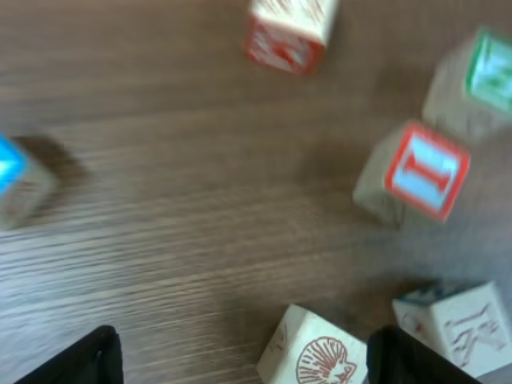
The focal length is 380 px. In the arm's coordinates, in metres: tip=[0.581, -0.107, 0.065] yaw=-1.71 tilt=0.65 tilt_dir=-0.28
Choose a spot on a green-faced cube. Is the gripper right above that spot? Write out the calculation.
Green-faced cube: pixel (479, 93)
Where the gripper would land: (231, 318)
Gap right in the image ≈ 0.099 m
Gap up in the image ≈ 0.094 m
Image right, in the arm's axes = (cos(yaw), sin(yaw)) = (cos(-1.71), sin(-1.71)) = (-0.139, -0.990)
Image up, in the arm's axes = (-sin(yaw), cos(yaw)) = (0.990, -0.139)
Move = gap right × image right + gap up × image up = 0.099 × (-0.139, -0.990) + 0.094 × (0.990, -0.139) = (0.079, -0.111) m
Goal = tip + move = (0.581, -0.107) + (0.079, -0.111) = (0.660, -0.218) m
Length of the move = √(0.079² + (-0.111)²) = 0.136 m
Lined up (within 0.02 m)? 0.136 ≥ 0.02, so no
